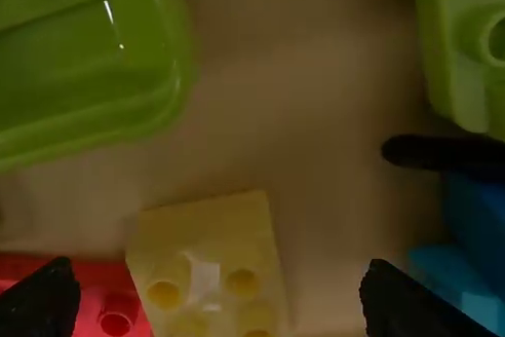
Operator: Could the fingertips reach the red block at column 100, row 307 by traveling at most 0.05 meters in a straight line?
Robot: Yes.
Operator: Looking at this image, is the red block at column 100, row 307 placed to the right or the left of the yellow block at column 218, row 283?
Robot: left
